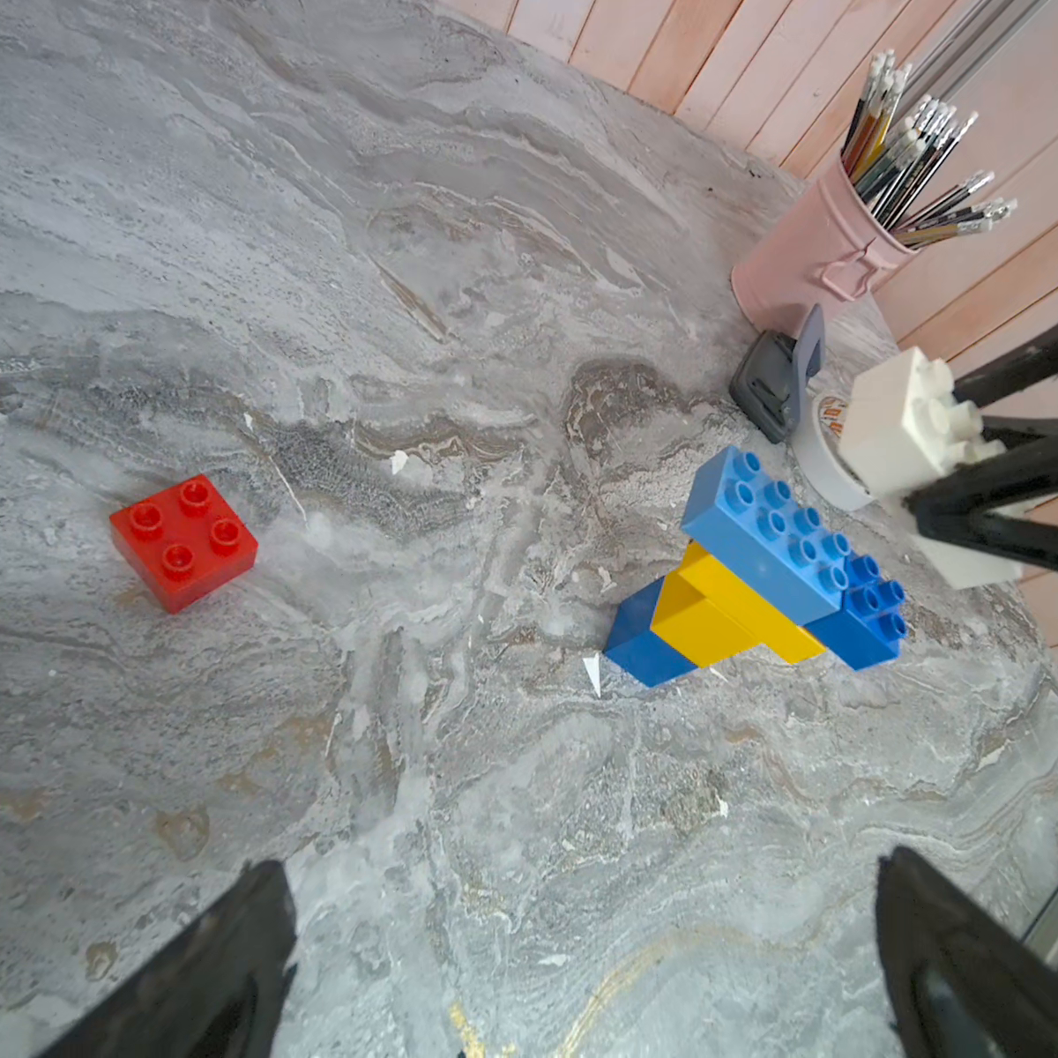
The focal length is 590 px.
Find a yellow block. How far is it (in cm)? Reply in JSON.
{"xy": [703, 570], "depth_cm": 22.4}
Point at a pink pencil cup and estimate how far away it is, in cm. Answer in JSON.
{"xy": [826, 255], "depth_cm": 44.3}
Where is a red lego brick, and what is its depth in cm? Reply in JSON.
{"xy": [185, 541], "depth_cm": 19.9}
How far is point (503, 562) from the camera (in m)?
0.282
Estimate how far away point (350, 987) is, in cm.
19.1
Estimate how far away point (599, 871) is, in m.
0.249
